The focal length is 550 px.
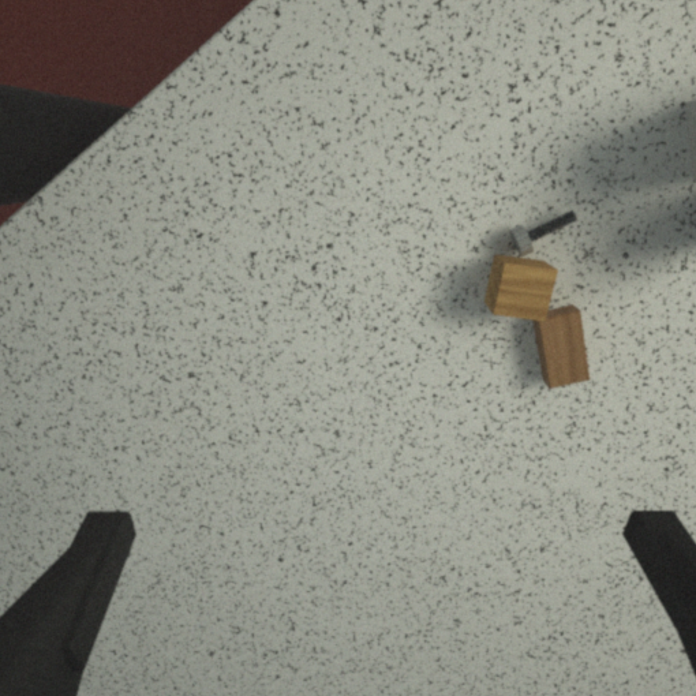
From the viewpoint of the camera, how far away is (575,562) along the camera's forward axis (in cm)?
44.6

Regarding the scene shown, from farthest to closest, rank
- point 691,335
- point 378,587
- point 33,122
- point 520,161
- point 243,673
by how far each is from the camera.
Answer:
1. point 243,673
2. point 378,587
3. point 33,122
4. point 691,335
5. point 520,161

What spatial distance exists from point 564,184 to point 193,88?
23.9 cm

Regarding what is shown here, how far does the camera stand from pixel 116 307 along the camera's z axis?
0.395 metres

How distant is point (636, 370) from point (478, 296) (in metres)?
0.123

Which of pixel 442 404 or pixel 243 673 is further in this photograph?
pixel 243 673

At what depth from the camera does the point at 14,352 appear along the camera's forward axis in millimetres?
411

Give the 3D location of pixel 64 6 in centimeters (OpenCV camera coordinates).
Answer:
(-52.5, -63.4, 103.1)

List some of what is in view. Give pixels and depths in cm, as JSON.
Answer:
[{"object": "bolt", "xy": [538, 232], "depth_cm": 35.1}, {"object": "block", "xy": [520, 287], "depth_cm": 34.2}]

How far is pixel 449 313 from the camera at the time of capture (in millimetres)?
383

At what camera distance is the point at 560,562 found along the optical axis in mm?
446

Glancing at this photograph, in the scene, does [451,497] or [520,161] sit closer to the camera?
[520,161]

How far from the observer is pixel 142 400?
41.8 centimetres

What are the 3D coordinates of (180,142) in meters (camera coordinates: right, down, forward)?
(-0.107, -0.131, 0.356)

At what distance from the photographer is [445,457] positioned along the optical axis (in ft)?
1.380

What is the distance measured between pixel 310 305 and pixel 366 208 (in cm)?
7.6

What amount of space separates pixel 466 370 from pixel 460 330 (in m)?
0.030

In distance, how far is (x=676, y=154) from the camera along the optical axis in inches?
13.54
